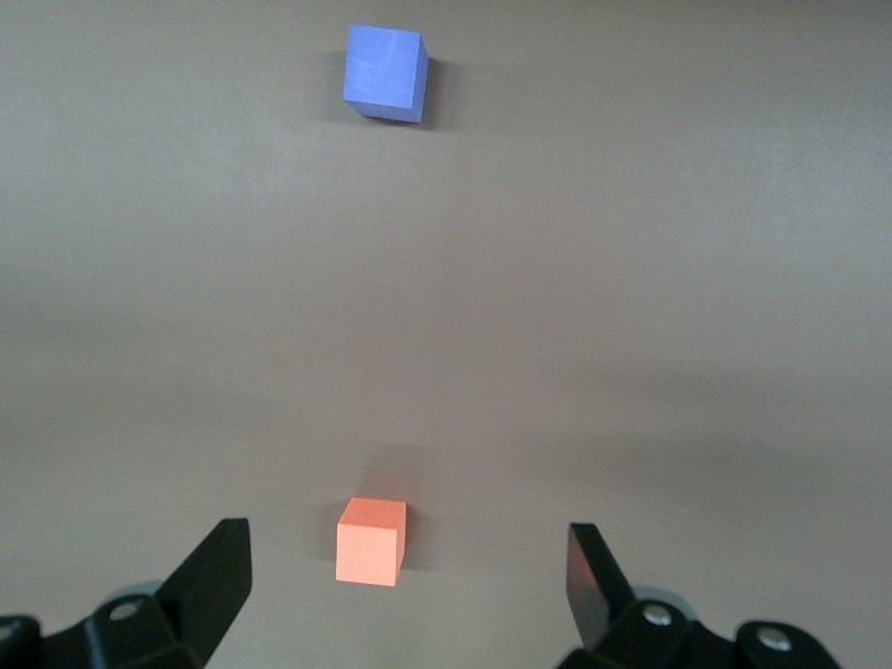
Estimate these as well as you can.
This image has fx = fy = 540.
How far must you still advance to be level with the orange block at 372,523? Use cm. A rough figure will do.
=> Roughly 36 centimeters.
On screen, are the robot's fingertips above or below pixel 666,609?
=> The robot's fingertips appear above pixel 666,609 in the photo.
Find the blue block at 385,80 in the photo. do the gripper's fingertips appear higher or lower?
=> The gripper's fingertips are lower in the photo.
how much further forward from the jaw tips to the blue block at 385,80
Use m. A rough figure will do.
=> I'd say 0.31 meters.
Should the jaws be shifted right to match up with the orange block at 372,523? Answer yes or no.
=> No.
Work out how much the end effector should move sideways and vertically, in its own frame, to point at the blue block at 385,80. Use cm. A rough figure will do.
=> In the gripper frame, pointing the fingers straight at the blue block at 385,80 calls for a shift of 4 centimeters left and 24 centimeters up.
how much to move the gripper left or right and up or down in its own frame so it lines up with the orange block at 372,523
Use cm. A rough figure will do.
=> It's 6 centimeters left and 17 centimeters down in the gripper's frame.
